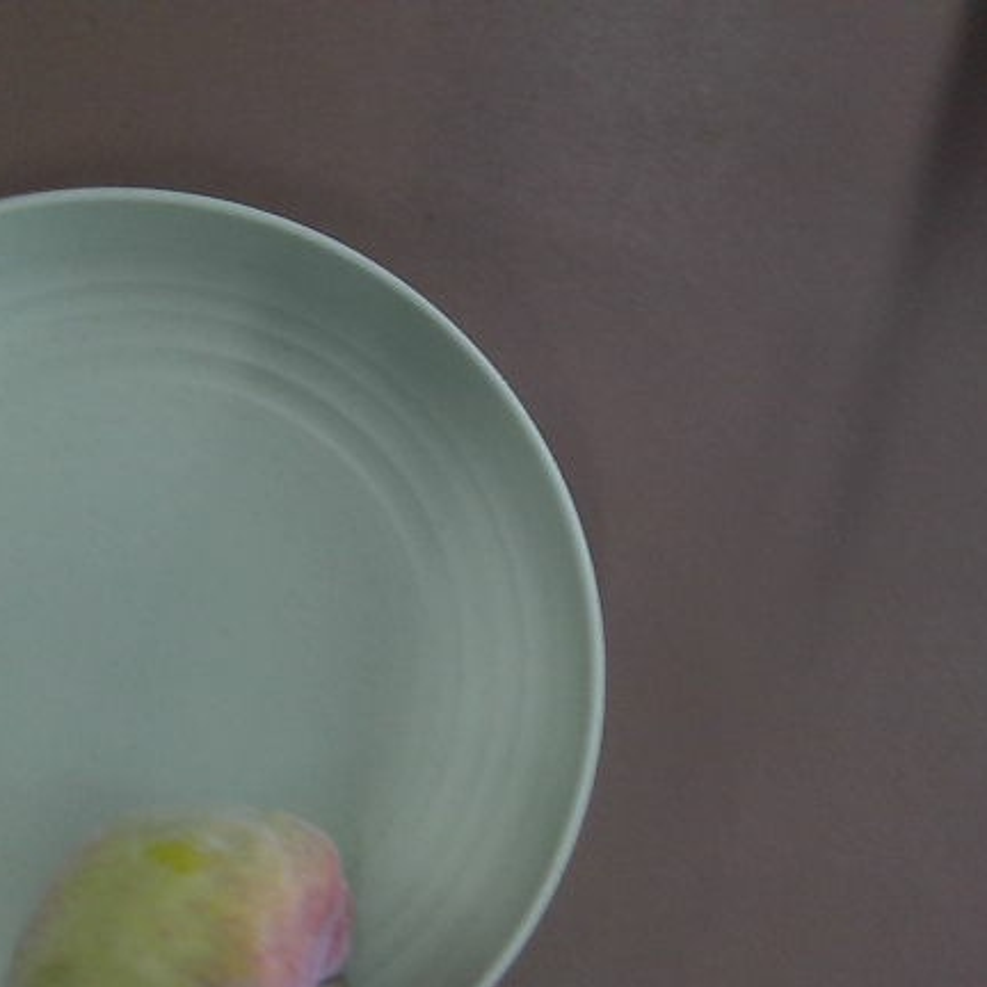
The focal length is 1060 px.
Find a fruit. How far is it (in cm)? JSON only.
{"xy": [179, 960], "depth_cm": 19.9}
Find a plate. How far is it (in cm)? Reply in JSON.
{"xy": [138, 508], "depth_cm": 26.7}
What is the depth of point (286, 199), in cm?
27.3
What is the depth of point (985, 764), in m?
0.274
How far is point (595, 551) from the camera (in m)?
0.273
